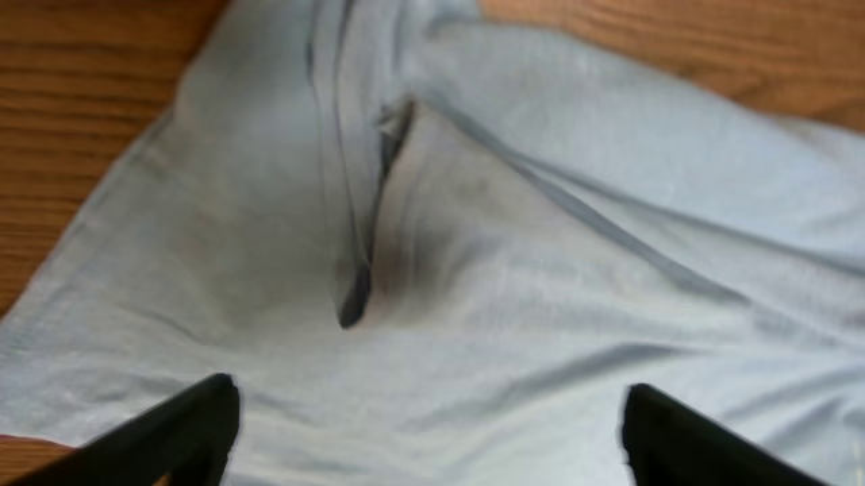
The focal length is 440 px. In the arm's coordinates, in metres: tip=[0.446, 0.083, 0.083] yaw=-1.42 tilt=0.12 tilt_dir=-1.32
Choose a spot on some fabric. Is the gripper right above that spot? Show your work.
Fabric: at (604, 223)
Going straight down, the gripper lands at: (404, 232)
Error right in the picture ≈ 0.085 m
Error up in the picture ≈ 0.000 m
Picture right, in the arm's axes = (cos(yaw), sin(yaw)) = (cos(-1.42), sin(-1.42)) = (0.150, -0.989)
Picture up, in the arm's axes = (-sin(yaw), cos(yaw)) = (0.989, 0.150)
Move = error right × picture right + error up × picture up = 0.085 × (0.150, -0.989) + 0.000 × (0.989, 0.150) = (0.013, -0.084) m
Target = tip + move = (0.446, 0.083) + (0.013, -0.084) = (0.459, -0.001) m
Distance to move = √(0.013² + (-0.084)²) = 0.085 m
Lined up (within 0.02 m)? 0.085 ≥ 0.02, so no
